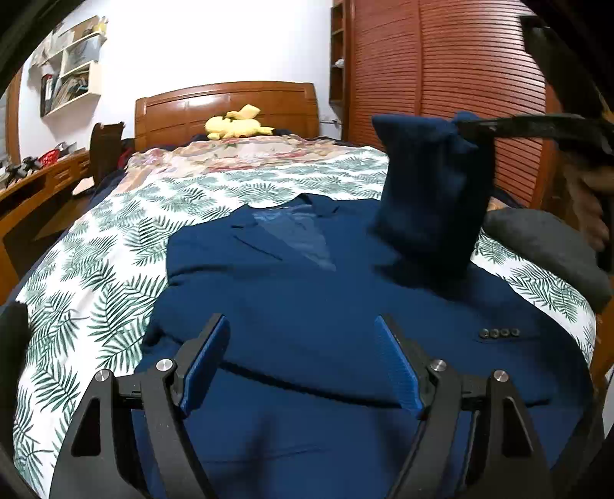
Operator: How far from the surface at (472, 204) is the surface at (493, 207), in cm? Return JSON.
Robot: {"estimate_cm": 49}
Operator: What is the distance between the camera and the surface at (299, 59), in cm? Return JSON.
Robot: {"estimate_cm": 140}
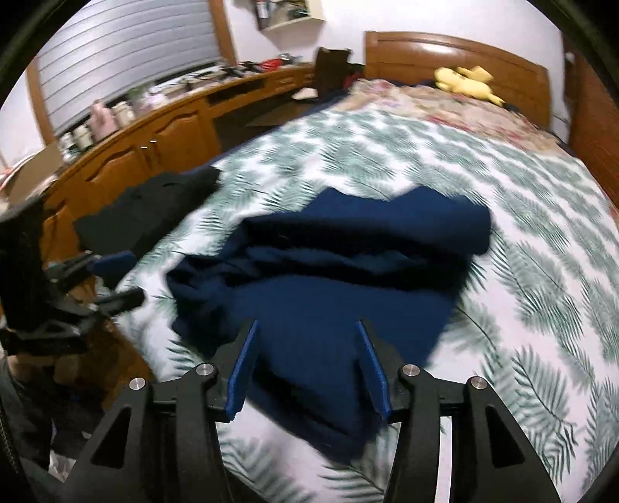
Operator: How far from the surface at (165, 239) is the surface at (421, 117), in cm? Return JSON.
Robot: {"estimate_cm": 113}
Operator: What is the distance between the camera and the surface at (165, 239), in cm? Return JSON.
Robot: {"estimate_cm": 40}
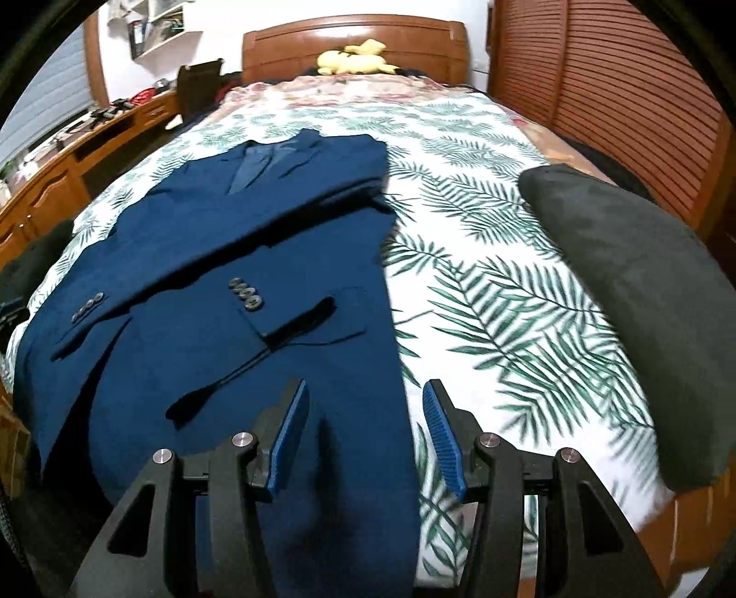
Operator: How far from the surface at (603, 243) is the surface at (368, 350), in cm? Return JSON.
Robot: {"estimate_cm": 22}
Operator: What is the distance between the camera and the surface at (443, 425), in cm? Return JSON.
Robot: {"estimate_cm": 9}
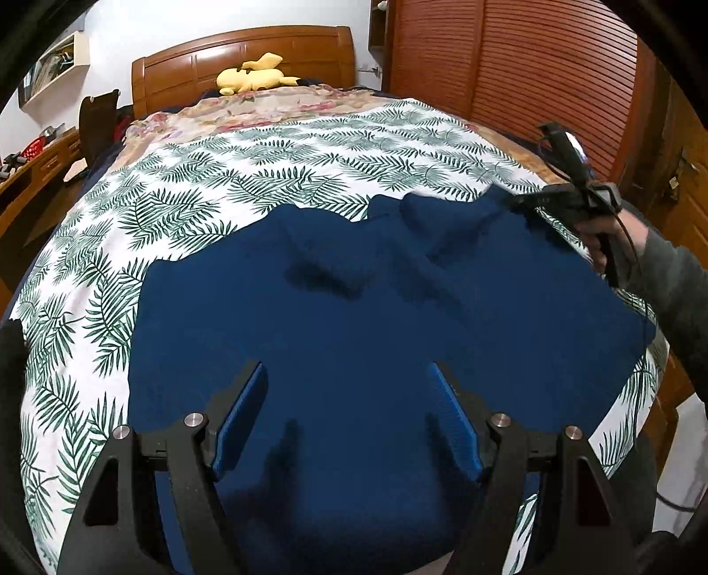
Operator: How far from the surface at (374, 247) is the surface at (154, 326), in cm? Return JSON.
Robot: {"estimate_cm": 23}
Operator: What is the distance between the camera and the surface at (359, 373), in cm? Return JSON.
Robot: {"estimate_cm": 18}
